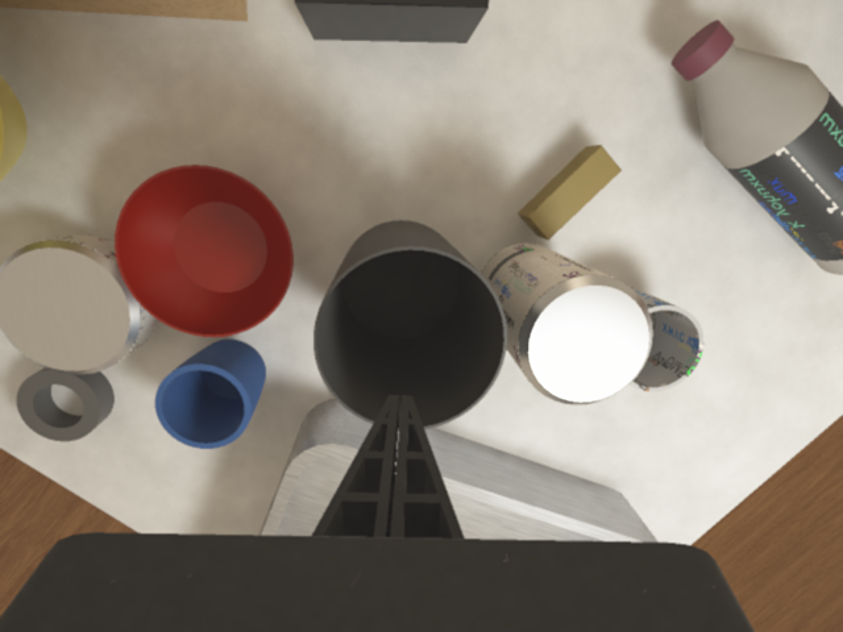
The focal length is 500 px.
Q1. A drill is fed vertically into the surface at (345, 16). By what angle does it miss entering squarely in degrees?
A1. 90°

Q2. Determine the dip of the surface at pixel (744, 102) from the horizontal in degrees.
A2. 40°

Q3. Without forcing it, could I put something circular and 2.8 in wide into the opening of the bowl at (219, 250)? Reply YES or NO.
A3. YES

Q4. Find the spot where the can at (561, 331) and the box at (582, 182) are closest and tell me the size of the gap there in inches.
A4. 0.2 in

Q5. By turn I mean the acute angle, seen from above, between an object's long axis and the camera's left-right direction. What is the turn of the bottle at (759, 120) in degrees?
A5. 39°

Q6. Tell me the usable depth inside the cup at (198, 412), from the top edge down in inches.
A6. 2.2 in

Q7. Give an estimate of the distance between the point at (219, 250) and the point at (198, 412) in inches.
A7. 4.2 in

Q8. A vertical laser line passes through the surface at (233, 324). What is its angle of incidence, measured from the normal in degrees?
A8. 62°

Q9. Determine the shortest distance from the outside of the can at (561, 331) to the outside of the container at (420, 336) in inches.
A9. 0.4 in

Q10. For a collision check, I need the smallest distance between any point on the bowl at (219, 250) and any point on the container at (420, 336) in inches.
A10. 1.0 in

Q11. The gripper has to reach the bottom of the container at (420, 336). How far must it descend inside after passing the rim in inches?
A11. 5.1 in

